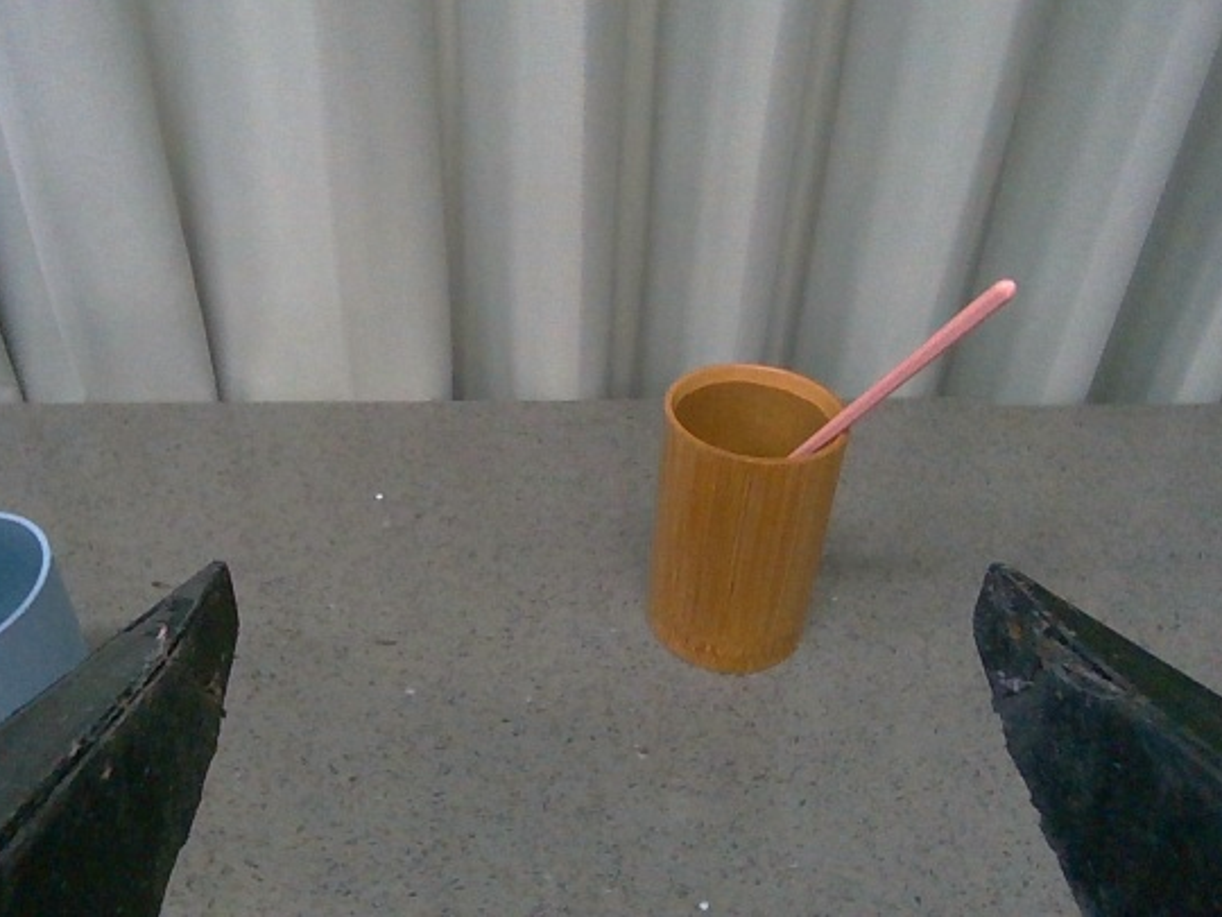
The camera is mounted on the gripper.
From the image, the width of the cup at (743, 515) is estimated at 7.6 cm.
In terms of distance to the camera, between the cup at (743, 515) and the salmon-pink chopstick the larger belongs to the cup.
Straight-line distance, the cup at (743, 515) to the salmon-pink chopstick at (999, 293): 13.3 cm.
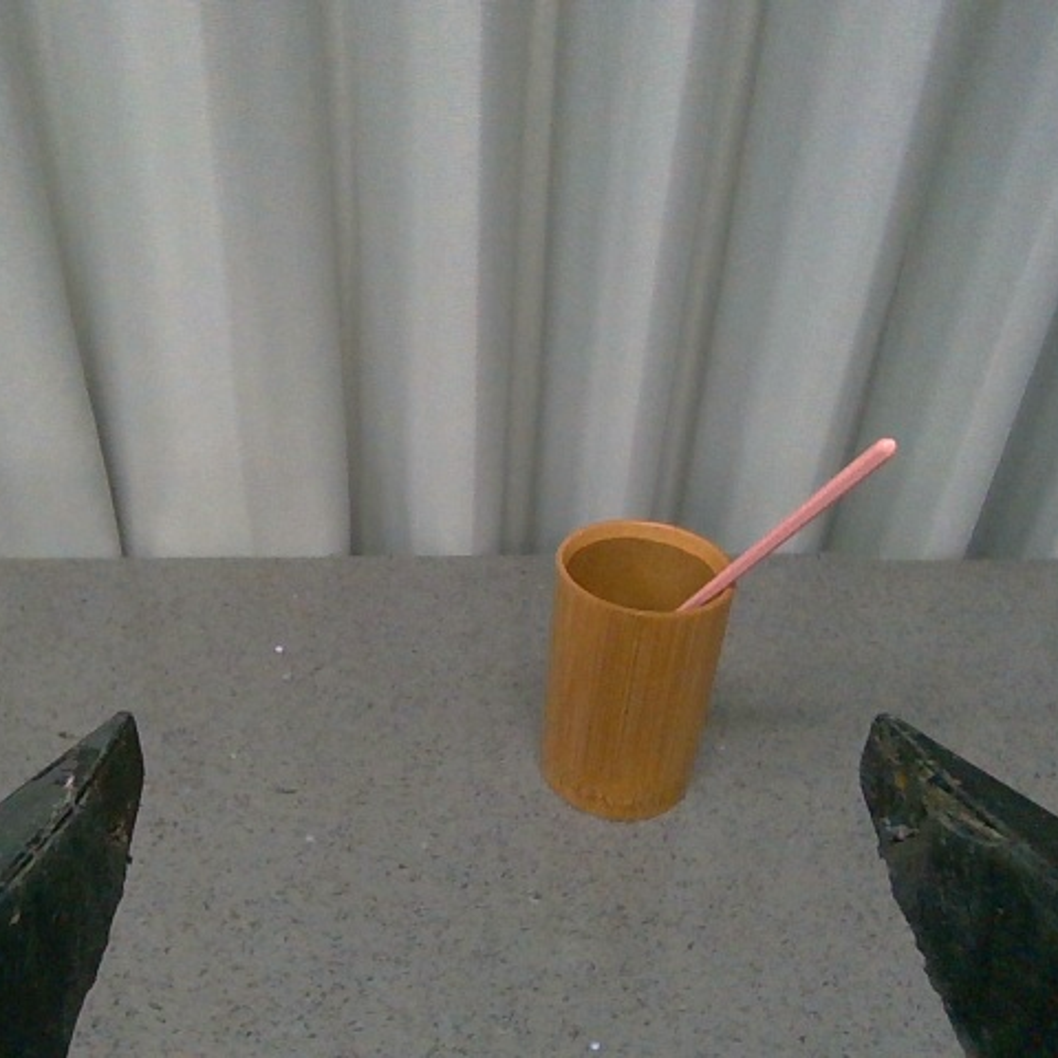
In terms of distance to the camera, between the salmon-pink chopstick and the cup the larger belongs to the cup.
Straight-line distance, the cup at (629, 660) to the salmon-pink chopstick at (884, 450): 13.3 cm.
